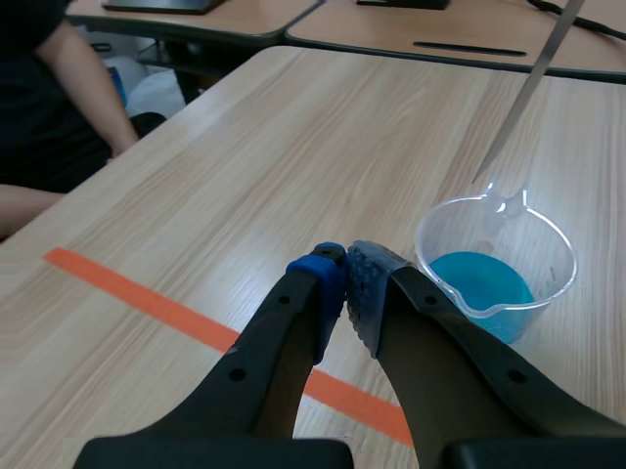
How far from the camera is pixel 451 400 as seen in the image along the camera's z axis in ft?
0.225

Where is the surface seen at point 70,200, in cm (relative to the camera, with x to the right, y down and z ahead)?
(-29.0, -4.9, 45.1)

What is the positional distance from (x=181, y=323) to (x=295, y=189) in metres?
0.190

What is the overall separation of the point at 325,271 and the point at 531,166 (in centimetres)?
41.2

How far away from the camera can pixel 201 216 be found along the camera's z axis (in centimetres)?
41.1

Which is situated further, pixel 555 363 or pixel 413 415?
pixel 555 363

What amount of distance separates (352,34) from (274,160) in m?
0.400

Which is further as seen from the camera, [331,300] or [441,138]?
[441,138]

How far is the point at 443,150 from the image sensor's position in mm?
453

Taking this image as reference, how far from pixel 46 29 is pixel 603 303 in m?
0.939

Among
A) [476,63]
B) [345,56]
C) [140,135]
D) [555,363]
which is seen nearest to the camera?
[555,363]

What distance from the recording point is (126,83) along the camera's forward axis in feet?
7.089

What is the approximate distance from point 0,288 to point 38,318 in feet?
0.220

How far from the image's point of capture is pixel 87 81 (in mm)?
728

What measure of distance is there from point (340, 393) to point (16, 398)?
24.7cm

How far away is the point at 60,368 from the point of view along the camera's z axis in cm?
30.3

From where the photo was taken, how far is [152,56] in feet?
3.932

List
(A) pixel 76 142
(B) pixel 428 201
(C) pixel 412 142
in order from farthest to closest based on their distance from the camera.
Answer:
(A) pixel 76 142 → (C) pixel 412 142 → (B) pixel 428 201

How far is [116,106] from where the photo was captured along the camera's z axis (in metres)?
0.742

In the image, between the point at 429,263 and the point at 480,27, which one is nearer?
the point at 429,263

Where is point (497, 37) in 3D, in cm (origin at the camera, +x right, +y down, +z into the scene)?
(31.1, -35.2, 65.3)

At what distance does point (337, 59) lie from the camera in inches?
25.78

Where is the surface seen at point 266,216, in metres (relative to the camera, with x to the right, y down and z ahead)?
(-0.052, -0.027, 0.402)
